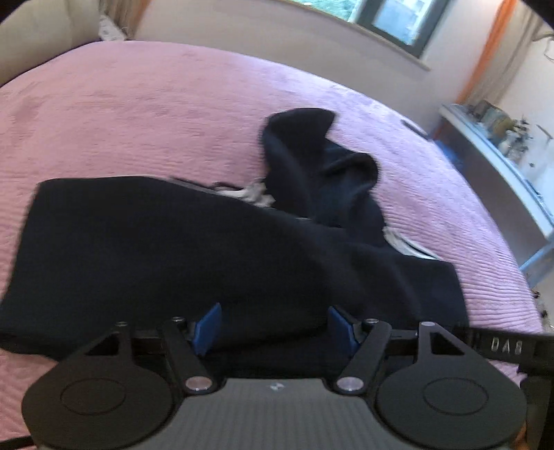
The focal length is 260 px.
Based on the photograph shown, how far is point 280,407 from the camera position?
5.3cm

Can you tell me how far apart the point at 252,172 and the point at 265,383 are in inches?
13.58

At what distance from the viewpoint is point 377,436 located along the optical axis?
4.2cm

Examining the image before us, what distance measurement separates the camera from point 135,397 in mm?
50

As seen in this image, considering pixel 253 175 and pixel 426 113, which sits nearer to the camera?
pixel 253 175

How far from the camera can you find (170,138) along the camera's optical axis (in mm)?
369

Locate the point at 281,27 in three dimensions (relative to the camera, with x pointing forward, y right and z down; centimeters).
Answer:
(129.2, 2.7, -149.6)

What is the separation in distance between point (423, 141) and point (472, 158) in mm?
1477

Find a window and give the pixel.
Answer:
(391, 17)

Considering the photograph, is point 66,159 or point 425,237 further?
point 425,237

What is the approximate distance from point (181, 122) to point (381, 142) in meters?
0.540

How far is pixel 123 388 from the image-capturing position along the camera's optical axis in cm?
5.3

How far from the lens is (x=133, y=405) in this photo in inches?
1.86

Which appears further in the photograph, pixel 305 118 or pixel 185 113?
pixel 185 113

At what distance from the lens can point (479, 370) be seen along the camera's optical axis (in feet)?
0.175

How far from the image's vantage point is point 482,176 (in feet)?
5.433

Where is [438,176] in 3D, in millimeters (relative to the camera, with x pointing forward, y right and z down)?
(682, 510, -223)

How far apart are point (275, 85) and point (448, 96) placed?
1852mm
